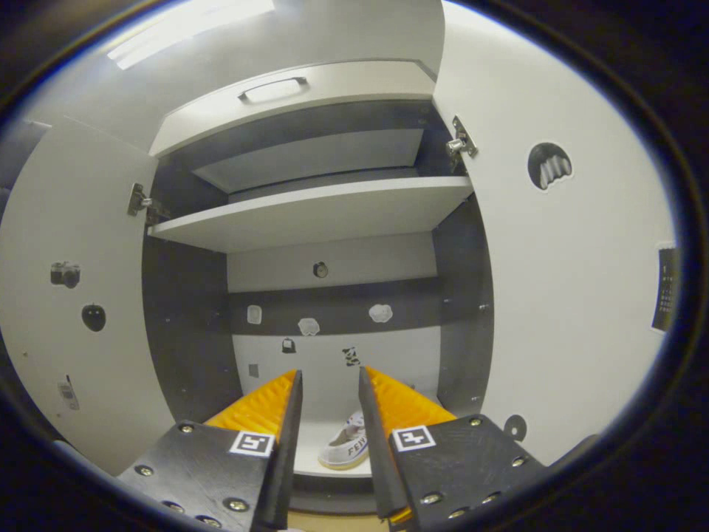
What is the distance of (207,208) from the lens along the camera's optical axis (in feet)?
1.470

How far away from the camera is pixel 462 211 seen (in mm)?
327

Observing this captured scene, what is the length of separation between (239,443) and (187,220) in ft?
1.128

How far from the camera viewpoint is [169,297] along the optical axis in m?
0.319

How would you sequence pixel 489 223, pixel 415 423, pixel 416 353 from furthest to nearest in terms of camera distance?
1. pixel 416 353
2. pixel 489 223
3. pixel 415 423

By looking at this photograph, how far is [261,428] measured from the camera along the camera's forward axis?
7.0cm

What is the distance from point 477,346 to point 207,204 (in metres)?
0.601

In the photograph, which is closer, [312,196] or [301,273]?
[312,196]

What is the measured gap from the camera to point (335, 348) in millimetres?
492

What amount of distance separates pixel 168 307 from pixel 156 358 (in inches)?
4.13

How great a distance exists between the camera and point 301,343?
1.630ft

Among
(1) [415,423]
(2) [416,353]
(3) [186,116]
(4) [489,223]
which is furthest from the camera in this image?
(2) [416,353]

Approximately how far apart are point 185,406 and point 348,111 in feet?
2.054

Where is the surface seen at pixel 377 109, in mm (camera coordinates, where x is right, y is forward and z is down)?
(42, 282, -262)

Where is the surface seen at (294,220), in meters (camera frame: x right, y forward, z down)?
(-0.092, 0.355, -0.081)

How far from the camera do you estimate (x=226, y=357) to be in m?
0.458

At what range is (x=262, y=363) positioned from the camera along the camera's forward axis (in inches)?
19.41

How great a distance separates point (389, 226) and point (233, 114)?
14.07 inches

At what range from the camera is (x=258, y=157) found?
1.304 feet

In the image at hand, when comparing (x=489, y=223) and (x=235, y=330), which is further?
(x=235, y=330)

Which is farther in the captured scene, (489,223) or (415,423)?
(489,223)

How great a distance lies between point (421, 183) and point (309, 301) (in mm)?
364

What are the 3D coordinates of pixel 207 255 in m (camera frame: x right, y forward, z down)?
(-0.322, 0.454, -0.029)
